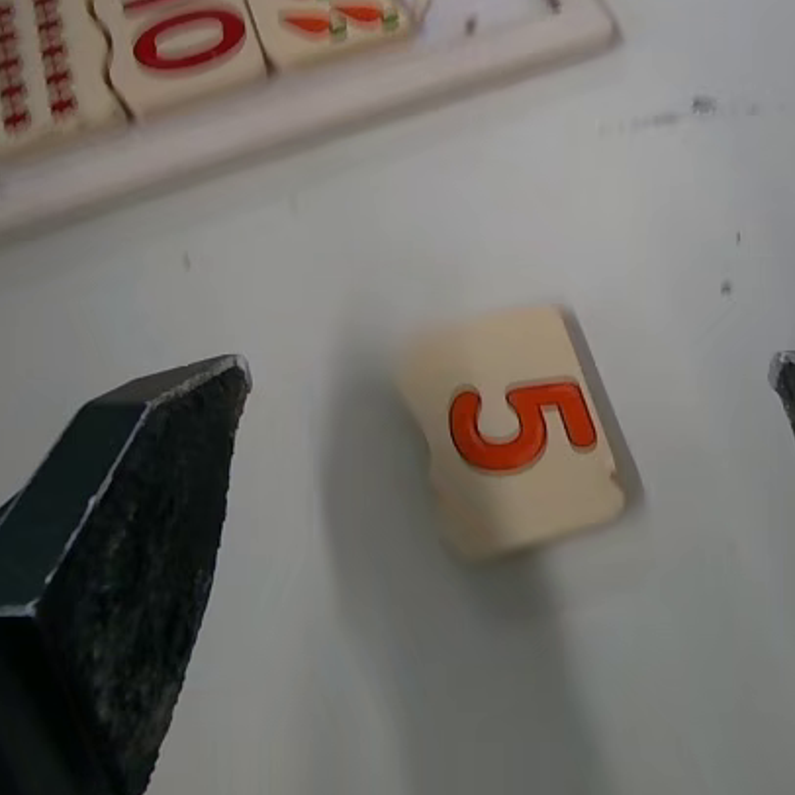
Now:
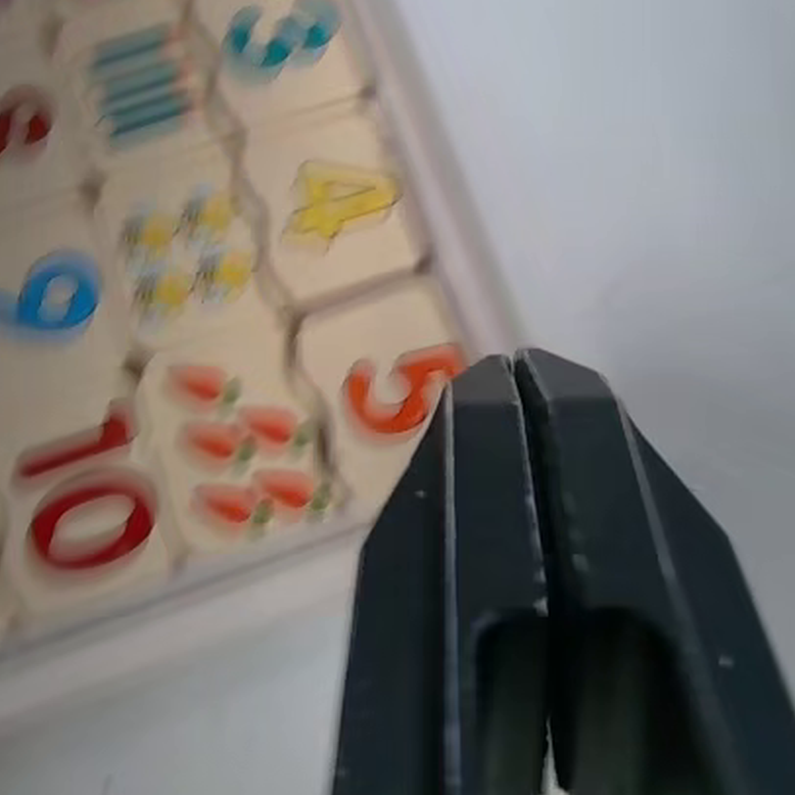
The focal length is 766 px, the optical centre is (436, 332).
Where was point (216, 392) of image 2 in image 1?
out of view
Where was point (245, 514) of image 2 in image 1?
[325, 28]
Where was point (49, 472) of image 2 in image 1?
[154, 4]
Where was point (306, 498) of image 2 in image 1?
[378, 15]
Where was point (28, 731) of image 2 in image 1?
[123, 202]
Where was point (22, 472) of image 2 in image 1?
[130, 5]
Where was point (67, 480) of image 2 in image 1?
[169, 9]
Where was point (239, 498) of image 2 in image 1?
[322, 17]
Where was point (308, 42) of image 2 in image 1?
out of view
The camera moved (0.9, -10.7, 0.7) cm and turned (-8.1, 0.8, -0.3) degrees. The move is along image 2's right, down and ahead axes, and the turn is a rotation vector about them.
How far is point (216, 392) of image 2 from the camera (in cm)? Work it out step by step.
Match in image 1: out of view, so can't triangulate
Depth ≈ 13.1 cm
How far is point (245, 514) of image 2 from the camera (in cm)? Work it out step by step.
Match in image 1: (325, 28)
Lens distortion: small
With the camera's turn undone = (325, 28) rotated by (8.1, -0.8, 0.3) degrees = (308, -107)
Disparity in y = -107 - 514 = -621 px
Pixels from centre = -107 - 332 = -439 px
Depth = (focal length * move down - pixels from centre * move ahead) / disparity = (766 * (-10.7) - (-439) * 0.7) / (-621) = (-8196.2 - (-307.3)) / (-621) = -7888.9 / (-621) = 12.7 cm
